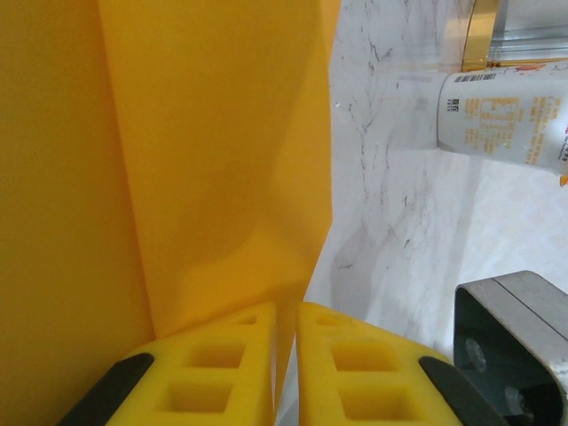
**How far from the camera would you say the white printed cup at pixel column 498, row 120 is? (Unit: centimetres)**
24.5 centimetres.

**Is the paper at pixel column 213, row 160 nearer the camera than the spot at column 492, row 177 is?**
Yes.

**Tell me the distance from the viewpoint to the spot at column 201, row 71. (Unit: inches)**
2.7 inches.

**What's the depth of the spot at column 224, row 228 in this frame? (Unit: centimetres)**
8.2 centimetres.

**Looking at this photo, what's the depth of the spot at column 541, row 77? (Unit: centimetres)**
22.6 centimetres.

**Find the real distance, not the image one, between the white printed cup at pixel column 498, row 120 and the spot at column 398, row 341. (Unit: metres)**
0.237 metres.

